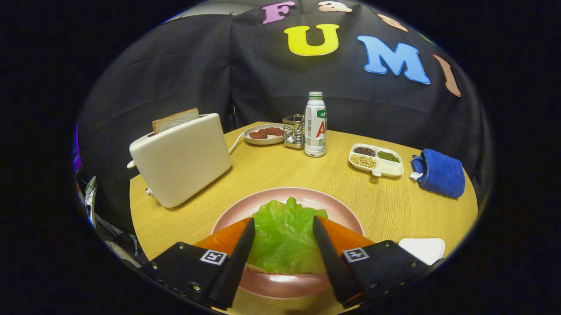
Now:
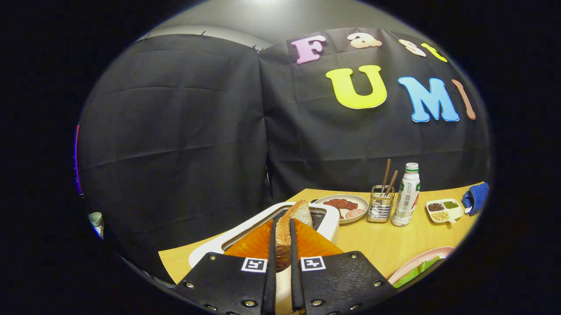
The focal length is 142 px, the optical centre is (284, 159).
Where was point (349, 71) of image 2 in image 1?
[307, 27]
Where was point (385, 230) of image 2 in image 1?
[293, 156]
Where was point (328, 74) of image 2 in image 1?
[286, 30]
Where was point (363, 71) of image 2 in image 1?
[319, 28]
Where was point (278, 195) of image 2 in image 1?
hidden
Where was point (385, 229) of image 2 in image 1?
[294, 155]
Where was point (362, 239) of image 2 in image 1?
[265, 159]
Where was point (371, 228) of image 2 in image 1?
[284, 152]
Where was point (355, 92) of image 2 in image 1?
[306, 43]
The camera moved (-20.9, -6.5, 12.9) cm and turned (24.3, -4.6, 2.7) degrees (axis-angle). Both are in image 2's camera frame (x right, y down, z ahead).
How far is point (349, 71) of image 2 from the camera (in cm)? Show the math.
Same point in image 1: (307, 27)
Lens distortion: too large to triangulate
Estimated depth ≈ 52.7 cm
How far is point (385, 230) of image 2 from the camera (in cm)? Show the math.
Same point in image 1: (293, 156)
Lens distortion: too large to triangulate
Estimated depth ≈ 25.2 cm
